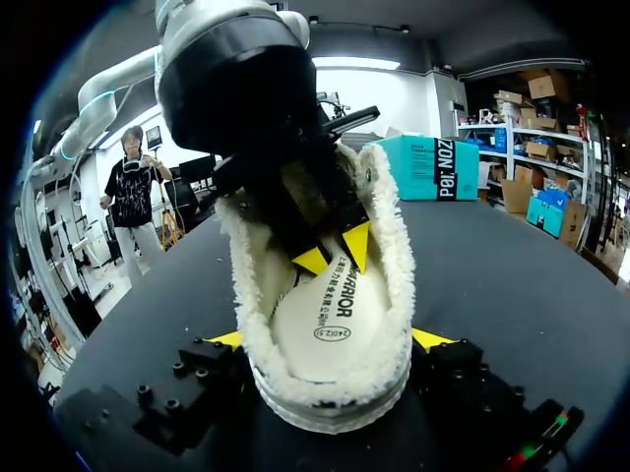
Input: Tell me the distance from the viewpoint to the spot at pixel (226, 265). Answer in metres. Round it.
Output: About 0.22 metres.
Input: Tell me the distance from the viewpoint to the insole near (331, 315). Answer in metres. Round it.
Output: About 0.10 metres.
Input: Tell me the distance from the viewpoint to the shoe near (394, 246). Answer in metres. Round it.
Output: About 0.09 metres.
